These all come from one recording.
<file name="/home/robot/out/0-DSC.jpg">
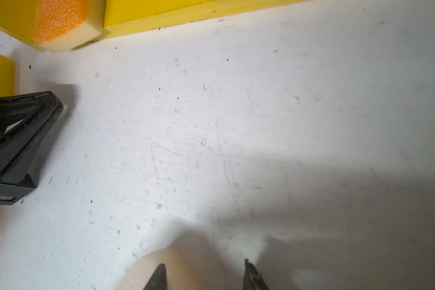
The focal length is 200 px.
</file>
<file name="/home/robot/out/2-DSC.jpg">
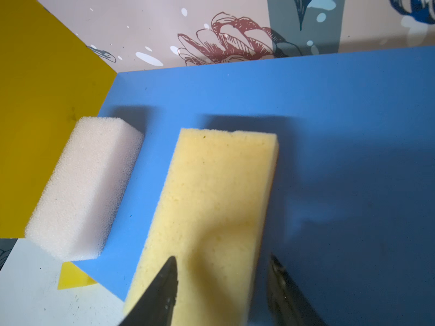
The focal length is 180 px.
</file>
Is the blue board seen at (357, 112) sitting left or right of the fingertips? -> right
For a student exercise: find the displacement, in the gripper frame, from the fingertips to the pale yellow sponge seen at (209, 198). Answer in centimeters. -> left 0.6, up 1.9, forward 2.7
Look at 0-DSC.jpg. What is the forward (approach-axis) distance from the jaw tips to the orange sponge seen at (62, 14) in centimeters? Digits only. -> 14.1
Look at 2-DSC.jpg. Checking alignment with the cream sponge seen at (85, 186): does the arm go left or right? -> left
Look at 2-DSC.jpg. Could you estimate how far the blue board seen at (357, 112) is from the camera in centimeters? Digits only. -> 11.4
